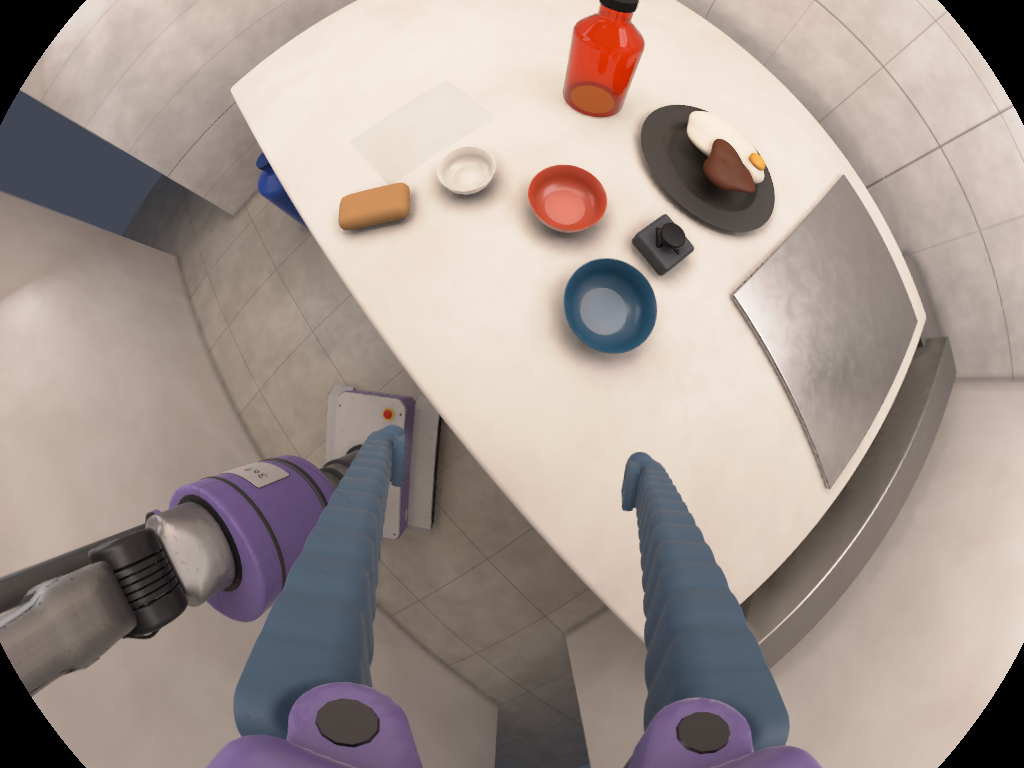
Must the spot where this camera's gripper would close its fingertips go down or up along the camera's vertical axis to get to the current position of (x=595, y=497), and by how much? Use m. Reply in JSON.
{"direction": "down", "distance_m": 0.133}

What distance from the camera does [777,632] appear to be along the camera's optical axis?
19.40 inches

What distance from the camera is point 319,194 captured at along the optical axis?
597 mm

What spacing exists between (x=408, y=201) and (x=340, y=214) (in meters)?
0.139

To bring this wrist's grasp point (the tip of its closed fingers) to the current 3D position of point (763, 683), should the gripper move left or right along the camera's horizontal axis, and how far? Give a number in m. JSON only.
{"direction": "right", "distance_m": 0.047}

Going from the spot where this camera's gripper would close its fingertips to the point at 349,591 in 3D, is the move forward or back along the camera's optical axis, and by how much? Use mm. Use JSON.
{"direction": "back", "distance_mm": 227}

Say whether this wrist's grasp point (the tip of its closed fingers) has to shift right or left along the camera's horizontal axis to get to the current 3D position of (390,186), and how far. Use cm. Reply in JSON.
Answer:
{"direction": "left", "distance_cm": 23.4}

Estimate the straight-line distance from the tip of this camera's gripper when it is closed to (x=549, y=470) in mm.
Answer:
315

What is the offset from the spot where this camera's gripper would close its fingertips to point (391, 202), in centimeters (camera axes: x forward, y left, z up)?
(26.1, 22.7, 40.9)

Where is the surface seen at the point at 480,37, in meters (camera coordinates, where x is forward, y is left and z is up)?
(0.593, 0.085, 0.932)

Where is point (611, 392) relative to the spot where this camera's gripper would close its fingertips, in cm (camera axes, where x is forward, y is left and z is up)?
(29.7, -17.2, 5.7)

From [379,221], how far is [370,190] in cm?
7.1

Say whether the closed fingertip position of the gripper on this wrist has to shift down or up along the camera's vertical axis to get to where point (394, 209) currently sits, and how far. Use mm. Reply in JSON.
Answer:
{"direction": "up", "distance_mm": 394}

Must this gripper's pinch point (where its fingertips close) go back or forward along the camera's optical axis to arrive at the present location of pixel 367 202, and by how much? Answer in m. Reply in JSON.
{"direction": "forward", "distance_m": 0.261}

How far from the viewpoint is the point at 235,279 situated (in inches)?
57.57

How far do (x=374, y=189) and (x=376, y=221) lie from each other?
69 mm

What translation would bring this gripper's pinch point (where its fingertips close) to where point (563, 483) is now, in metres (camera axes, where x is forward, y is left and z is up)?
(0.298, -0.089, -0.104)

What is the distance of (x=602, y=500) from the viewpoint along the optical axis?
1.942ft

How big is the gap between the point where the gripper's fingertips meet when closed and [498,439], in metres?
0.301

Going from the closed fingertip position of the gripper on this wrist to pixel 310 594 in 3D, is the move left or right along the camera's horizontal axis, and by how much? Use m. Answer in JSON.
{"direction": "left", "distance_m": 0.051}
